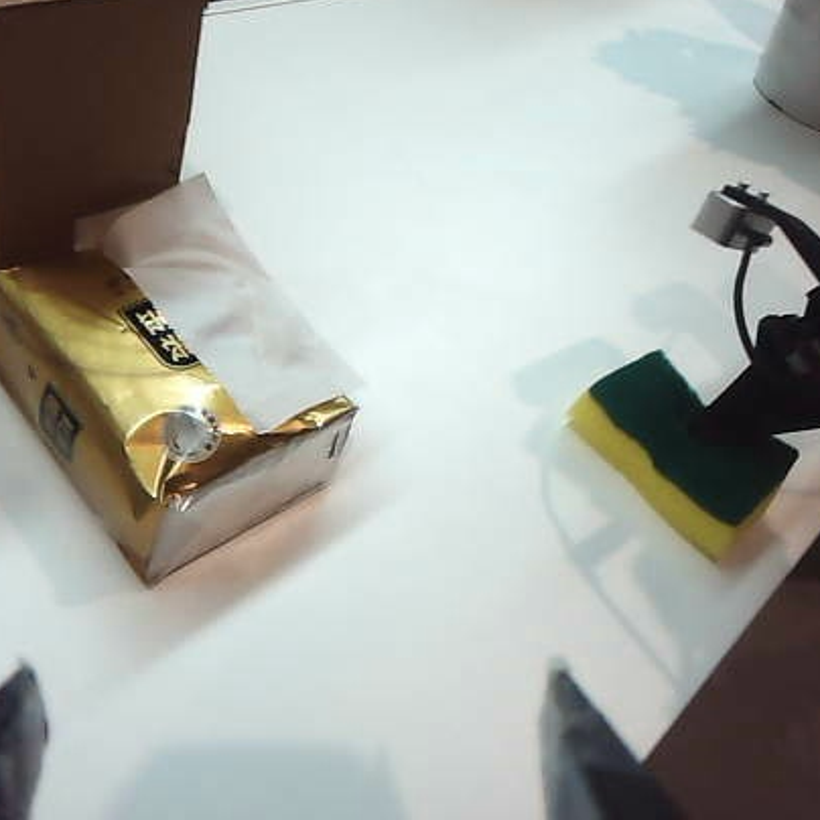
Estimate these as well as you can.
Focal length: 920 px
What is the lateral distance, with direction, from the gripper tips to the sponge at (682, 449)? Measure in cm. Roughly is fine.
16 right
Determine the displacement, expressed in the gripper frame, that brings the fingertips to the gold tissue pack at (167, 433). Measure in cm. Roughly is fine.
7 left, then 12 down, then 22 forward
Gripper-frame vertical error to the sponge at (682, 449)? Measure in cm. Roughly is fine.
21 down
